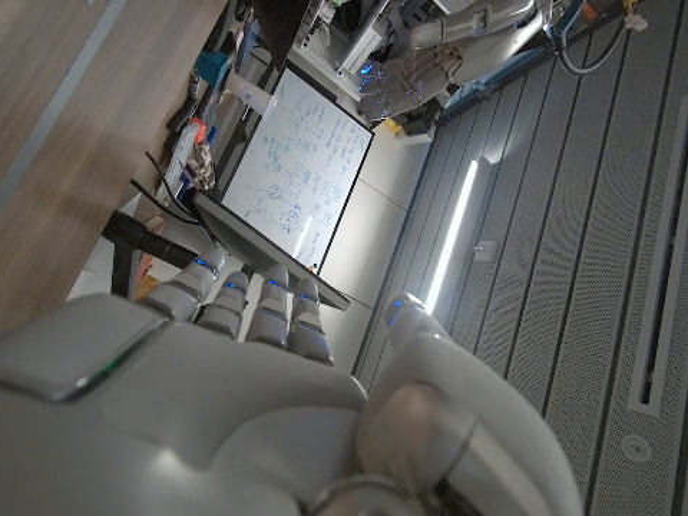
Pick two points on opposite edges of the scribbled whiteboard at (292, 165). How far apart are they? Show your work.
Physical size ~ 76.6 cm
Endpoints: (250, 145), (349, 192)
Size in the image = sqrt((349 - 250)**2 + (192 - 145)**2) = 110 px
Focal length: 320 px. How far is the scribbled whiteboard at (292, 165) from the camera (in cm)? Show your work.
Distance from the camera = focal length * physical size / size in the image = 320 * 76.6 / 110 = 222.8 cm
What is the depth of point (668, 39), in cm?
152.2
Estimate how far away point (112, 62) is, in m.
0.29
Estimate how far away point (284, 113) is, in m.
2.21
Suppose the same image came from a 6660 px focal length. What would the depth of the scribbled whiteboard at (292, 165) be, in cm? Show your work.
Distance from the camera = focal length * physical size / size in the image = 6660 * 76.6 / 110 = 4637.8 cm
